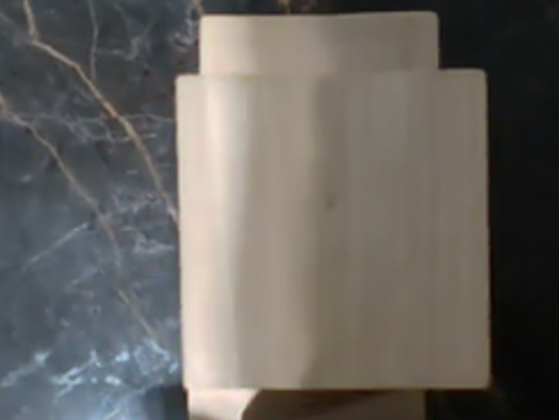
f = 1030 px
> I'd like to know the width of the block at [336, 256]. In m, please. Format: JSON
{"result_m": 0.057}
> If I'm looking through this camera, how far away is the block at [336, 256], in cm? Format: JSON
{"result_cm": 19.4}
